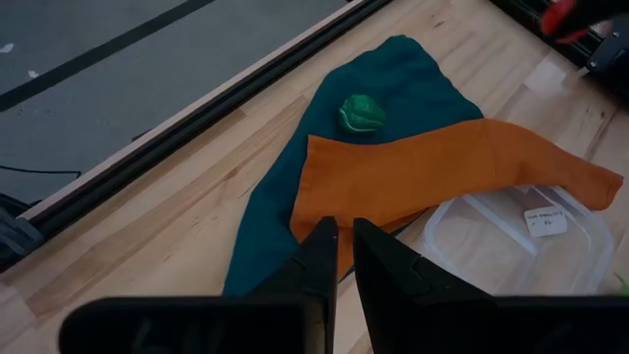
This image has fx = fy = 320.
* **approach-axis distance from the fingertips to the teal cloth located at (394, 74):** 394 mm
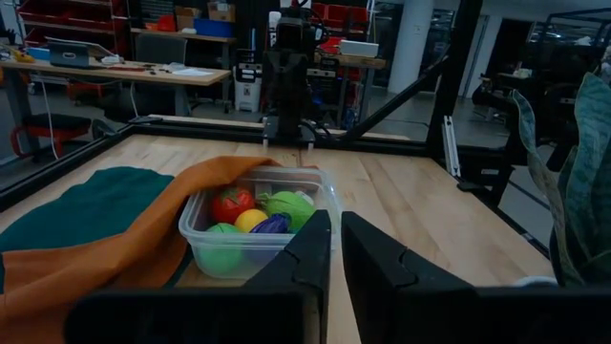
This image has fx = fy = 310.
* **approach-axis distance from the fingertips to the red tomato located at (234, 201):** 252 mm
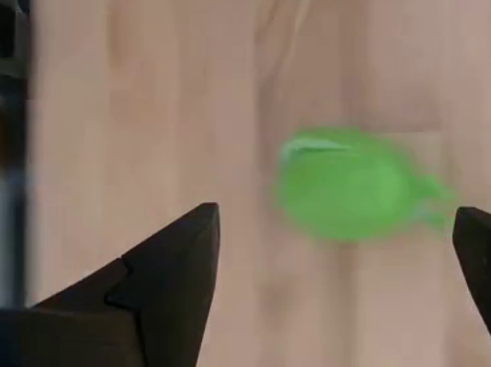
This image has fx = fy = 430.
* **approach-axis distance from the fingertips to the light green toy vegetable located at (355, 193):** 64 mm
